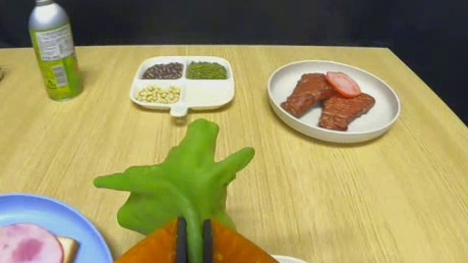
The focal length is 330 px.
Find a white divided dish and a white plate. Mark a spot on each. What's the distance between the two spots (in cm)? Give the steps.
White divided dish: at (184, 82), depth ≈ 52.2 cm
White plate: at (376, 112), depth ≈ 43.8 cm
Gap across the image ≈ 28.8 cm
Depth gap = 52.2 - 43.8 = 8.4 cm
Straight-line distance = sqrt(gap across the image^2 + depth gap^2) = sqrt(28.8^2 + 8.4^2) = 30.0 cm
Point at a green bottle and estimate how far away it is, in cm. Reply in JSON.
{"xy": [54, 45], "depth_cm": 45.3}
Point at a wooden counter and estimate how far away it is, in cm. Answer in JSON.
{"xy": [431, 206], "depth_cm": 28.0}
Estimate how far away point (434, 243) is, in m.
0.236
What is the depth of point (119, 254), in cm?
26.1
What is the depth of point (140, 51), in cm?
66.7
